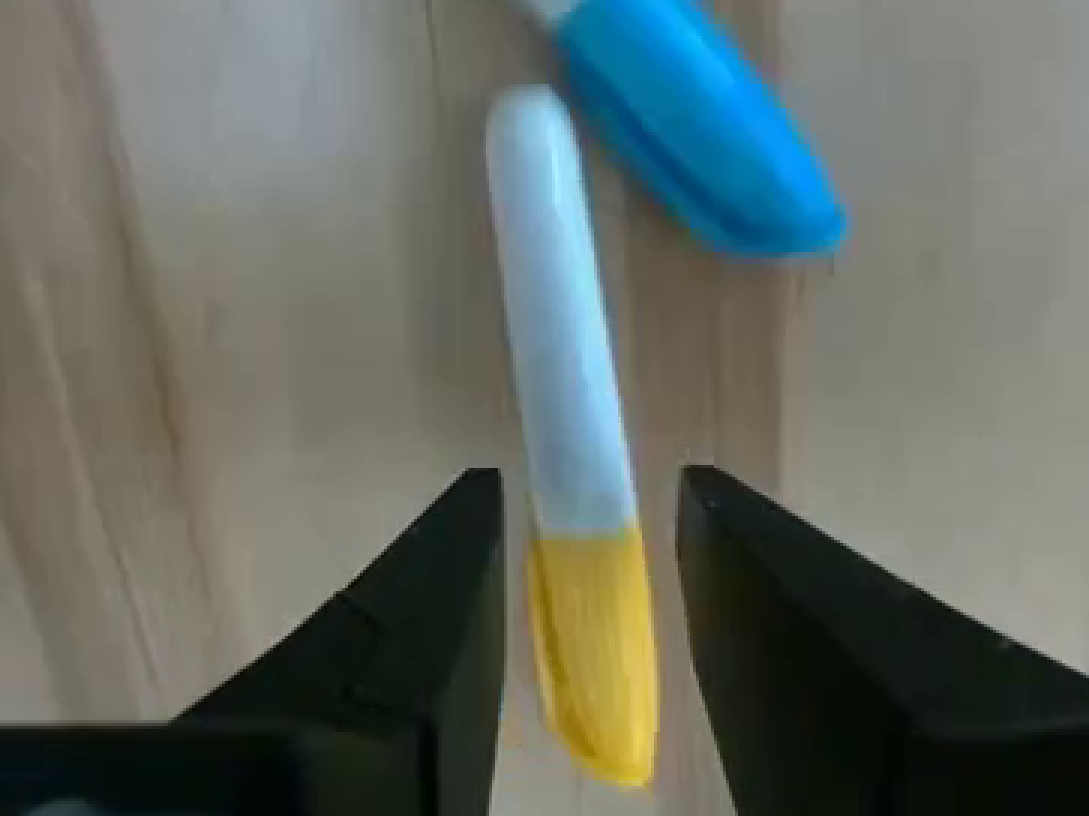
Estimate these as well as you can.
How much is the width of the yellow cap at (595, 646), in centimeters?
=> 1.4 cm
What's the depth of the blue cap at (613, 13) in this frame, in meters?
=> 0.101 m
